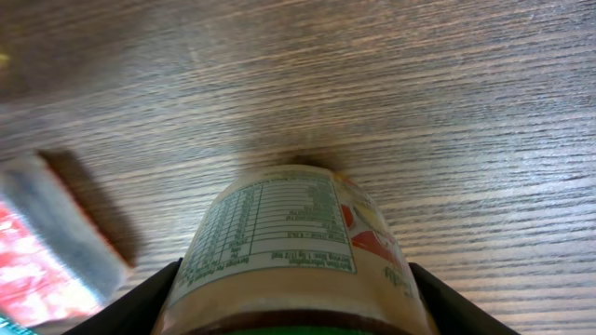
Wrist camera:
### Estimate the camera's range to the point at (129, 280). (Unit: inches)
6.4 inches

### From the camera's point of view, is the point at (489, 244) more than 9 inches away?
no

### Say the depth of the point at (421, 309). (Unit: inches)
2.6 inches

### Let me check the distance from the point at (136, 78) to the point at (507, 133). (Unit: inches)
5.2 inches

